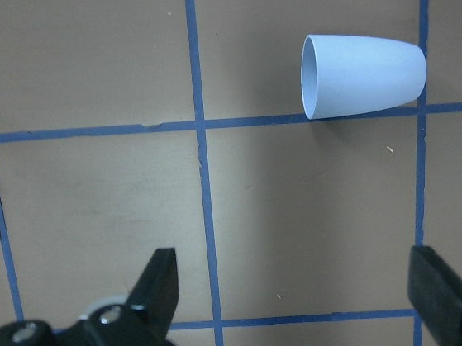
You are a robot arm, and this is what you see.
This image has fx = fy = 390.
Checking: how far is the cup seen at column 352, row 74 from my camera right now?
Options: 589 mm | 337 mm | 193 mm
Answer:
337 mm
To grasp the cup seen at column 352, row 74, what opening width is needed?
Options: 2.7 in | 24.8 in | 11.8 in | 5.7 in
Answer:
2.7 in
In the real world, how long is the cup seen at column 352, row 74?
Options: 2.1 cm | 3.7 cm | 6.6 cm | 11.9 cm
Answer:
11.9 cm
